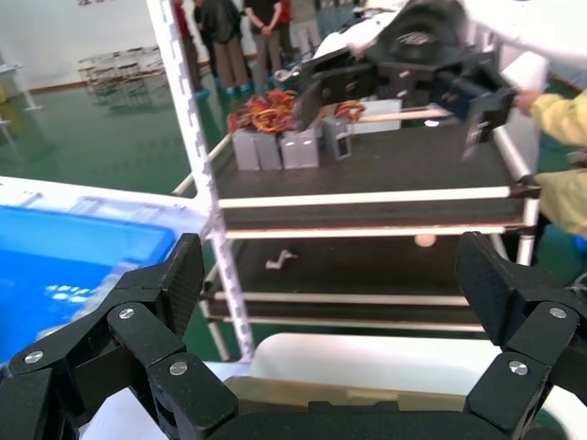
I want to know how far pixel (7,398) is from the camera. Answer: 0.08 meters.
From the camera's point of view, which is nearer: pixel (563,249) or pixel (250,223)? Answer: Pixel (250,223).
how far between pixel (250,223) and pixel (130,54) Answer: 5.24 meters.
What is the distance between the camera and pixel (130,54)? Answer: 5.49 meters.
